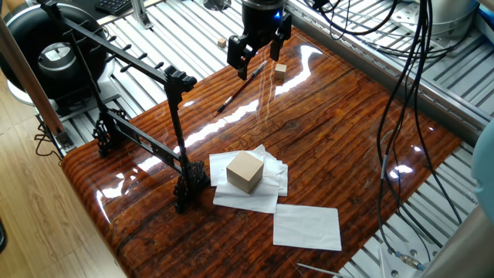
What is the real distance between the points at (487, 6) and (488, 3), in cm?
0.7
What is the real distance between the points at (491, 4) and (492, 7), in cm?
0.5
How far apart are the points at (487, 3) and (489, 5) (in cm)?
0.3
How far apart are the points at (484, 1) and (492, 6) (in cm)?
1.1
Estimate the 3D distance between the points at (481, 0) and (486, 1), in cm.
0.8
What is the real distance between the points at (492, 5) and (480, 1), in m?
0.018
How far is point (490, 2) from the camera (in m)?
0.353
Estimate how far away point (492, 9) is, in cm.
36.1
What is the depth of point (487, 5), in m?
0.362
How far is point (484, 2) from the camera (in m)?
0.363
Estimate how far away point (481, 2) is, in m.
0.369
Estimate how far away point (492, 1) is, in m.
0.350
